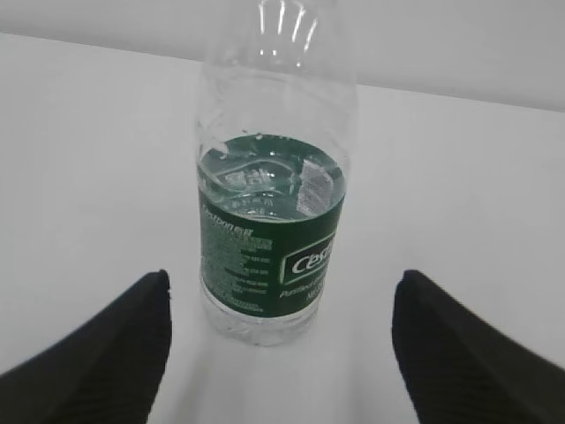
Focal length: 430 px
1. How much distance separates the camera from pixel <361, 294>?
[A] 12.1 centimetres
[B] 23.5 centimetres
[C] 45.6 centimetres
[B] 23.5 centimetres
2. How much distance separates the camera from pixel <95, 405>?
[A] 1.5 centimetres
[B] 7.4 centimetres
[C] 4.3 centimetres
[D] 2.5 centimetres
[B] 7.4 centimetres
3. How much distance separates the camera from pixel <479, 152>?
[A] 19.8 centimetres
[B] 35.9 centimetres
[B] 35.9 centimetres
4. How much distance separates the camera from pixel <169, 66>?
[A] 43.6 centimetres
[B] 68.5 centimetres
[C] 27.8 centimetres
[D] 107.4 centimetres
[A] 43.6 centimetres
5. How much distance separates the camera from pixel <280, 72>?
[A] 45.1 centimetres
[B] 22.7 centimetres
[A] 45.1 centimetres
6. How much distance separates the camera from pixel <171, 249>?
[A] 24.8 centimetres
[B] 219.9 centimetres
[C] 106.3 centimetres
[D] 51.4 centimetres
[A] 24.8 centimetres
7. For this image, determine the depth of pixel <428, 258>.
[A] 26.0 centimetres
[B] 13.5 centimetres
[C] 3.6 centimetres
[D] 7.0 centimetres
[A] 26.0 centimetres
8. What's the distance between pixel <169, 66> and pixel <361, 294>?
[A] 14.9 centimetres
[B] 66.4 centimetres
[C] 31.4 centimetres
[D] 140.5 centimetres
[C] 31.4 centimetres
